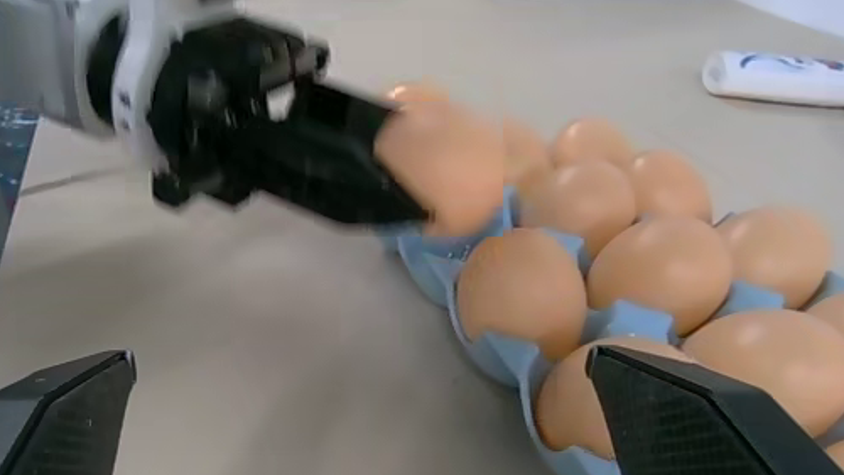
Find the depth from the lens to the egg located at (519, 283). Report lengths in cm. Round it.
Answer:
21
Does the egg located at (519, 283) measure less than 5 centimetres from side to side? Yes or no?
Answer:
yes
